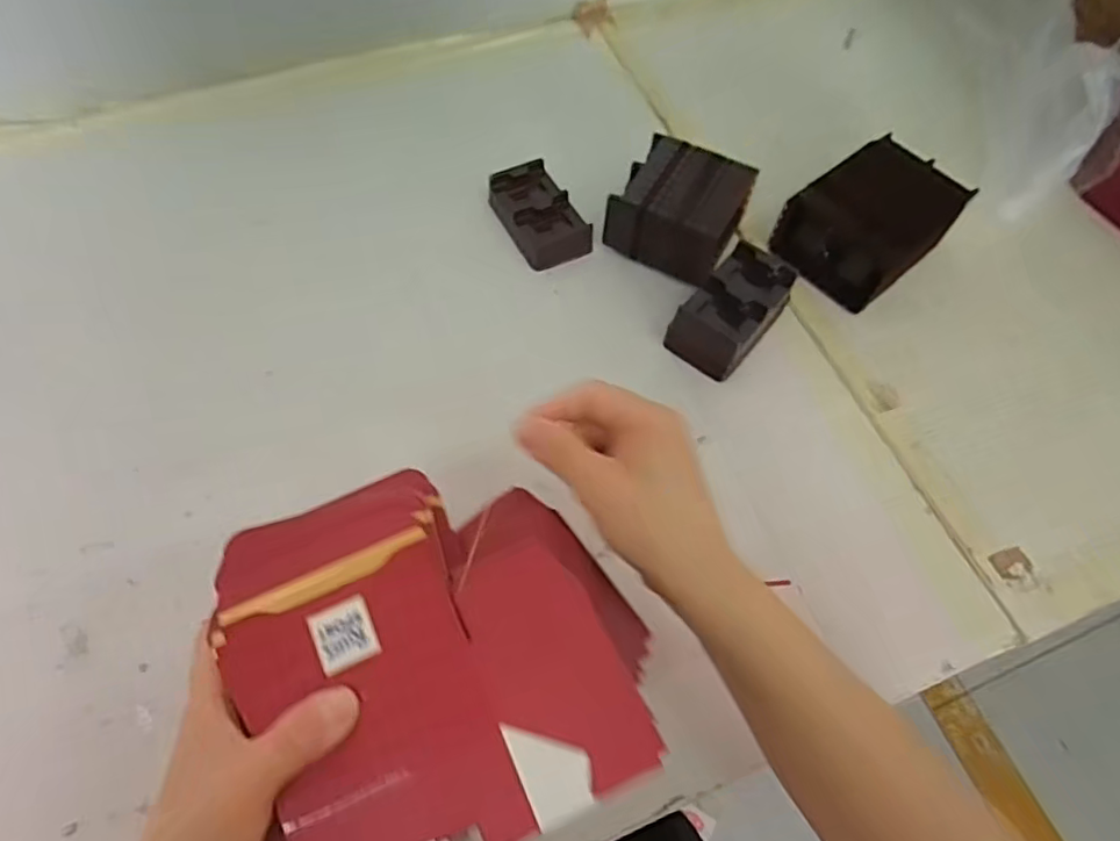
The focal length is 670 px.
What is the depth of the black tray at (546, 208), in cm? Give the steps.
Edges: (507, 168), (569, 261)
Actual size ≈ 9.3 cm
Apparent size = √((569 - 507)² + (261 - 168)²) = 112 px
Distance from the camera = focal length × actual size / apparent size = 670 × 9.3 / 112 = 55.6 cm
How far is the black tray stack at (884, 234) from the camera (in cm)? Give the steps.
Edges: (930, 160), (821, 292)
Actual size ≈ 14.0 cm
Apparent size = √((930 - 821)² + (292 - 160)²) = 171 px
Distance from the camera = focal length × actual size / apparent size = 670 × 14.0 / 171 = 54.9 cm
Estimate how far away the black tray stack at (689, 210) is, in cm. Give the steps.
Edges: (702, 147), (650, 268)
Actual size ≈ 10.6 cm
Apparent size = √((702 - 650)² + (268 - 147)²) = 132 px
Distance from the camera = focal length × actual size / apparent size = 670 × 10.6 / 132 = 53.8 cm
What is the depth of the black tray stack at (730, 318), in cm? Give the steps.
Edges: (774, 256), (686, 363)
Actual size ≈ 10.5 cm
Apparent size = √((774 - 686)² + (363 - 256)²) = 139 px
Distance from the camera = focal length × actual size / apparent size = 670 × 10.5 / 139 = 50.6 cm
